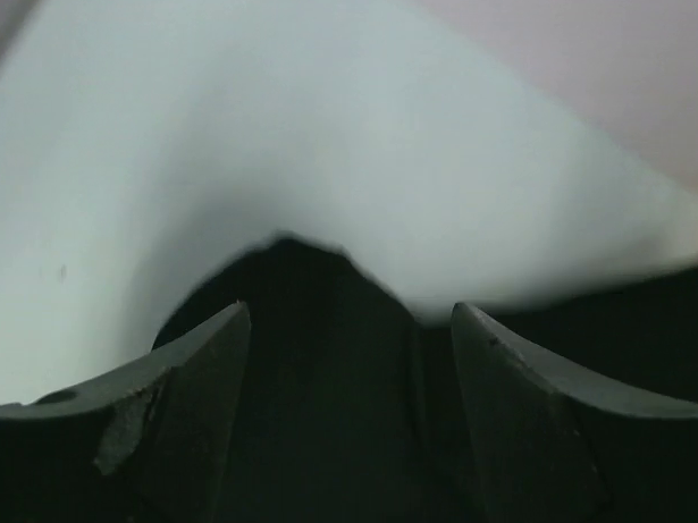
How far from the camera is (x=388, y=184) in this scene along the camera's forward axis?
0.439m

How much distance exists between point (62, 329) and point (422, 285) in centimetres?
31.2

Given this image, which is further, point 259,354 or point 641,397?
point 259,354

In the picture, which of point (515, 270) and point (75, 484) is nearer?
point (75, 484)

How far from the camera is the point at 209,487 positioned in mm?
111

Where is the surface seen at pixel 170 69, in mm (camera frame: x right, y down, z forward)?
(-154, -166, 383)

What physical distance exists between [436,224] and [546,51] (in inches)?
8.18

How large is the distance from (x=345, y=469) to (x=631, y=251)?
424 millimetres

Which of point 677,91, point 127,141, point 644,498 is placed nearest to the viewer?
point 644,498

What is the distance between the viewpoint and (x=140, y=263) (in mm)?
364

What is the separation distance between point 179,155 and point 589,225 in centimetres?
45.1

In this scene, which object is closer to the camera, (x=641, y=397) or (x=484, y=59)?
(x=641, y=397)

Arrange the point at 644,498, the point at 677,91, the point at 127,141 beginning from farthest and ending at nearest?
the point at 677,91 → the point at 127,141 → the point at 644,498

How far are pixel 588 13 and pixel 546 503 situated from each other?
443mm

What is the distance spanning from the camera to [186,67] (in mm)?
388

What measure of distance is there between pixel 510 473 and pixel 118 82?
0.406m

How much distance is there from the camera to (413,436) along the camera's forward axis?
40.5 cm

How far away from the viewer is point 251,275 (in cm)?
38.7

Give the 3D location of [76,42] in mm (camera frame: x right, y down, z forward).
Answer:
(-223, -179, 362)

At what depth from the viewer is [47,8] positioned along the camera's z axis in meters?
0.358

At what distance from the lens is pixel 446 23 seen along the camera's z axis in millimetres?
459

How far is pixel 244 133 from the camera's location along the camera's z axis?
0.399 m

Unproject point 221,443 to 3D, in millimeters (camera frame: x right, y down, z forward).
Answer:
(-35, 50, 122)
